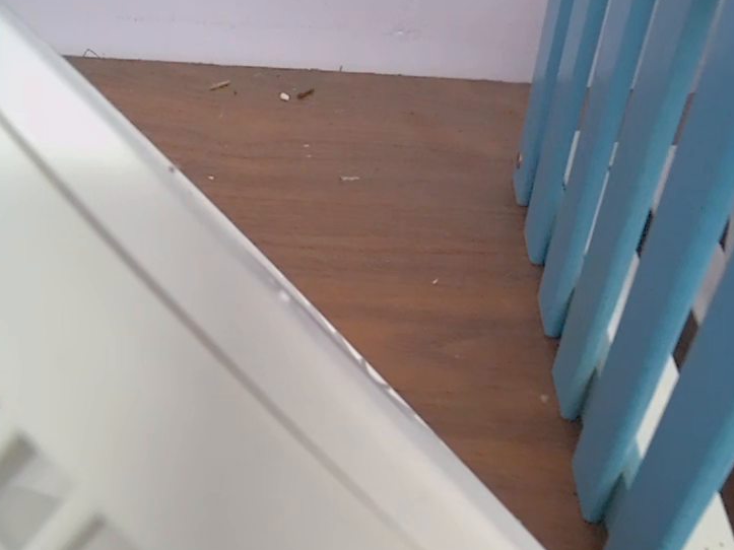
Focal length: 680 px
| range offset pixel (491, 128) behind pixel (647, 22) | 20 cm |
| direct distance pixel (491, 128)–pixel (568, 500) | 25 cm |
| more distant of pixel (568, 500) / pixel (661, 234) | Pixel (568, 500) |
